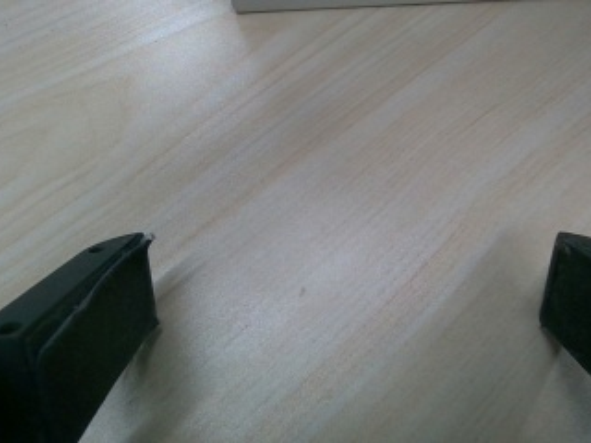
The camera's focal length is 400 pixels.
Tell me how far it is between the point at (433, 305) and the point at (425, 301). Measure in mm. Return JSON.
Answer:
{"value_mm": 2}
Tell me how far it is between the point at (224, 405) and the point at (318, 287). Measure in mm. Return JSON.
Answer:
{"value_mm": 35}
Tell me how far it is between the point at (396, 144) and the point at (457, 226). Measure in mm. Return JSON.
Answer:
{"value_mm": 31}
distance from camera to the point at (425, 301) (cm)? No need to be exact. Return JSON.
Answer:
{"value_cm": 10}
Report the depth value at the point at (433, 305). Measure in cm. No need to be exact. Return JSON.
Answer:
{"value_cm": 10}
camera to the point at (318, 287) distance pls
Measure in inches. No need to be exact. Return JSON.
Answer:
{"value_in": 4}
